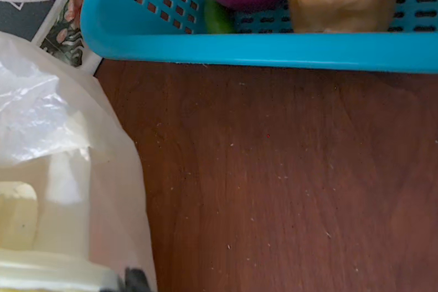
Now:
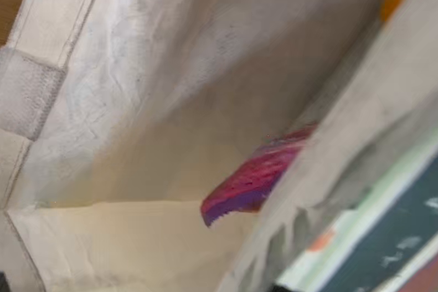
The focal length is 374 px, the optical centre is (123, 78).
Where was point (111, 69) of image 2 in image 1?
out of view
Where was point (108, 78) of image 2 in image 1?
out of view
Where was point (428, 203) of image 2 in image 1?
out of view
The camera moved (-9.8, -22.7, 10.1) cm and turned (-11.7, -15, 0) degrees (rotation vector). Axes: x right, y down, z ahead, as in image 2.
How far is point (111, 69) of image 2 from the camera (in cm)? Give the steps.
Same point in image 1: out of view, so can't triangulate
Depth by eye: about 19.6 cm
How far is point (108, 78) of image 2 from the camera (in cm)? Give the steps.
Same point in image 1: out of view, so can't triangulate
Depth by eye: about 19.7 cm
